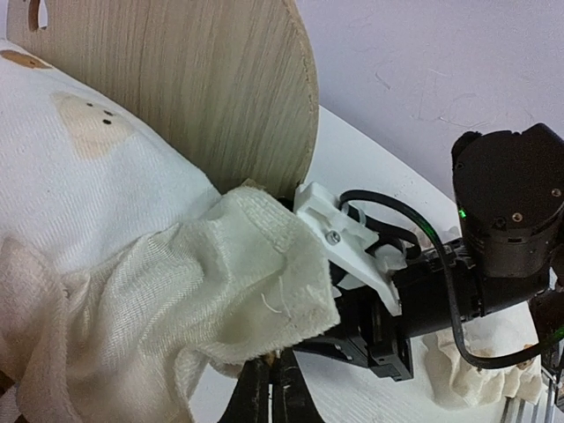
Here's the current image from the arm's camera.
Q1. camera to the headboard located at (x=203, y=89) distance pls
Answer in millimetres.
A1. About 154 mm.

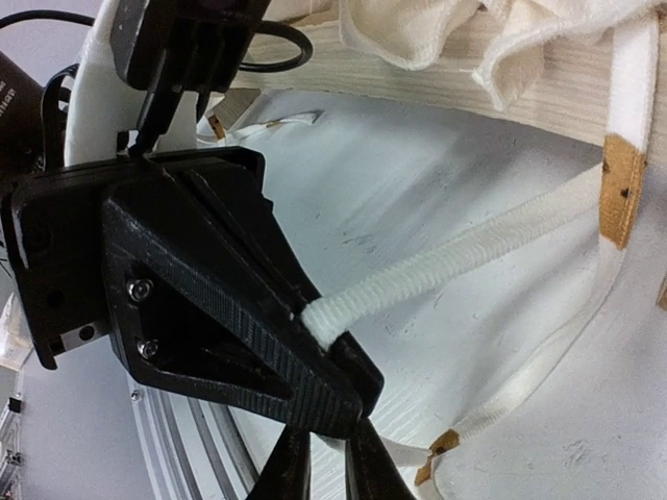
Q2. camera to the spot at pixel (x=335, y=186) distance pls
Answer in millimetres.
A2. About 273 mm.

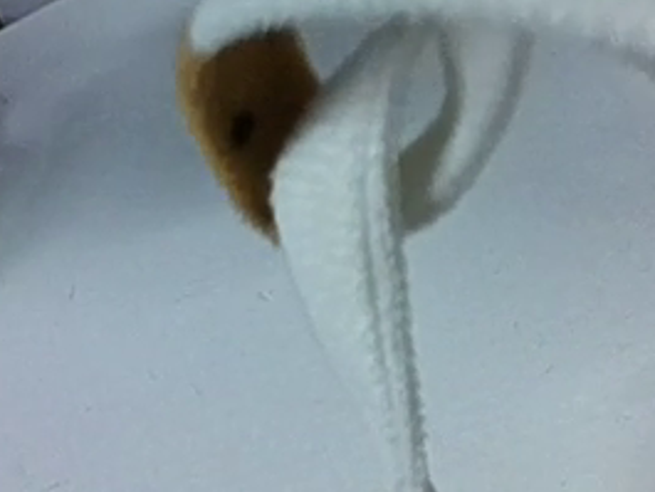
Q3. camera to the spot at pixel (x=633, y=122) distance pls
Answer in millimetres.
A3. About 196 mm.

